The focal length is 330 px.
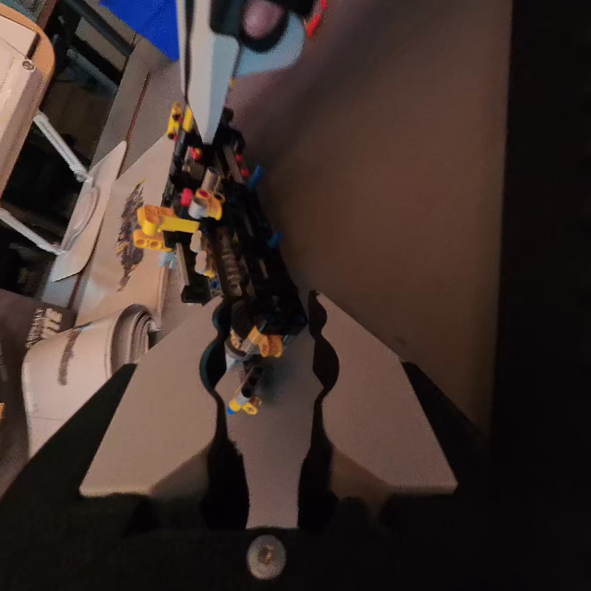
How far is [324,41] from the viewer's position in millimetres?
273

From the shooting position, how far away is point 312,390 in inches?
6.57

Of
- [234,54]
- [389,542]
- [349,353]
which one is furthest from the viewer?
[234,54]

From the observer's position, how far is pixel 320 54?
0.270m

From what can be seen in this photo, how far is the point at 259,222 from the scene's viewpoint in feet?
0.622

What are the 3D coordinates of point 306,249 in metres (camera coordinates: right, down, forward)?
(0.006, -0.027, 0.206)

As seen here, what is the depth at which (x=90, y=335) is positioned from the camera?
26.6cm

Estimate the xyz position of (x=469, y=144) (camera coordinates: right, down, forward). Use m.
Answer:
(0.079, -0.068, 0.166)

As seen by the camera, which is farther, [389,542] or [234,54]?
[234,54]

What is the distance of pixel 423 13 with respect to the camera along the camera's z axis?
0.710ft

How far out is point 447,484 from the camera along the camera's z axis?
6.3 centimetres

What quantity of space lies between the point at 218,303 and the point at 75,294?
432 millimetres

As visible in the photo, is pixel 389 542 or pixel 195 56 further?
pixel 195 56

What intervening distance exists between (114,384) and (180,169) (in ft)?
0.566

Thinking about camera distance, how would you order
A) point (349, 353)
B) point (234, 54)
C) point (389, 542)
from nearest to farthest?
point (389, 542)
point (349, 353)
point (234, 54)

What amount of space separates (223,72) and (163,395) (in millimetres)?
165

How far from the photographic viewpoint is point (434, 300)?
0.484 feet

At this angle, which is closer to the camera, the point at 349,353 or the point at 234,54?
the point at 349,353

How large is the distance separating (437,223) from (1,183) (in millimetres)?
482

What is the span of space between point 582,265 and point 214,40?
171mm

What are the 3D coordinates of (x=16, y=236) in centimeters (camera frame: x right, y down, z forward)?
(-152.7, -31.2, 174.4)

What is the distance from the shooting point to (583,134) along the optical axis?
0.119 m

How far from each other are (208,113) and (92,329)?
0.646ft
